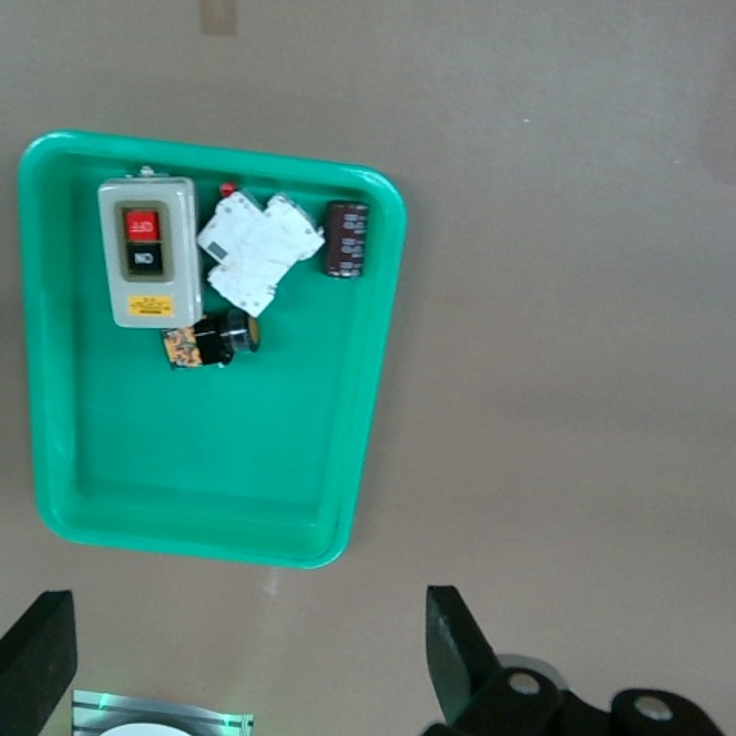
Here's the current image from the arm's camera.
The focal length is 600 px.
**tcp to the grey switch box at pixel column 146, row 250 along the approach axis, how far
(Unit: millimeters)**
236 mm ahead.

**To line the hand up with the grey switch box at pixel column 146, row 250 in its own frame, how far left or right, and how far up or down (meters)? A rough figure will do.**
To center the grey switch box at pixel column 146, row 250 on the tool axis, the gripper moves 0.09 m to the left and 0.12 m up.

